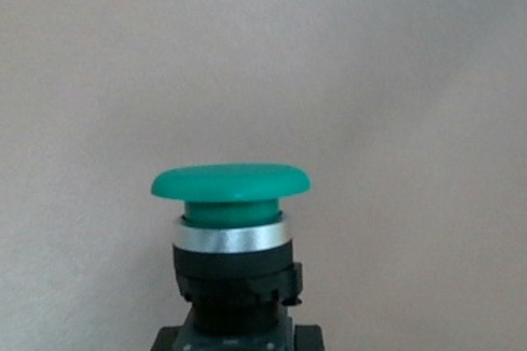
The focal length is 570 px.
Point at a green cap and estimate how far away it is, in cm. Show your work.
Position in the image: (231, 183)
Opposite edges: (161, 196), (287, 196)
Span in pixels = 287 - 161 = 126 px
Actual span ≈ 2.9 cm
Depth = focal length · actual span / span in pixels = 570 · 2.9 / 126 = 13.1 cm
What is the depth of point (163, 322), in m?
0.304
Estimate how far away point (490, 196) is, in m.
0.294
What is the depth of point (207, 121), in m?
0.283
